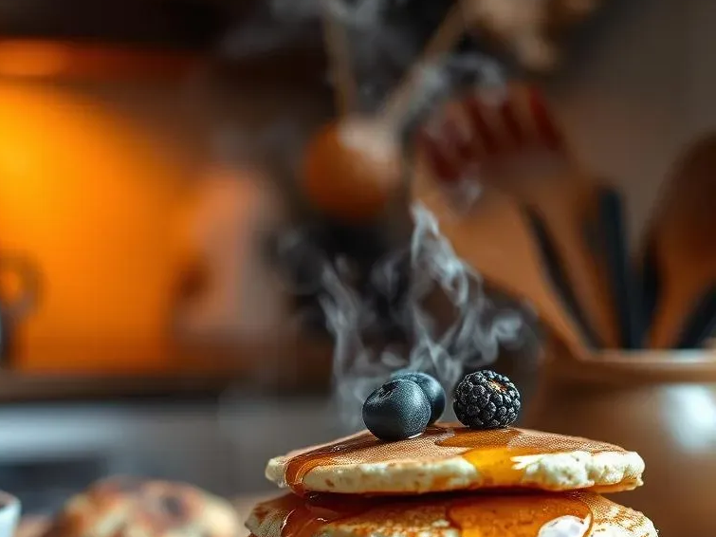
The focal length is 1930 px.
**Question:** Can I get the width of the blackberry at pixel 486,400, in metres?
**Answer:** About 0.019 metres

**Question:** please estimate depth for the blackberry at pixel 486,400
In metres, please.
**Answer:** About 0.545 metres

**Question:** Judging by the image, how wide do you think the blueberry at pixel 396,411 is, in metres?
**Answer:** About 0.017 metres

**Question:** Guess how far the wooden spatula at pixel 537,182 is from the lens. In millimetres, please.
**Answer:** About 776 millimetres

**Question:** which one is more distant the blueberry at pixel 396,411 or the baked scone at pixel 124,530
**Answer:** The baked scone

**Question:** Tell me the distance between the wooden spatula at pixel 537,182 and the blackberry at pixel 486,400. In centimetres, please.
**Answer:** About 25.3 centimetres

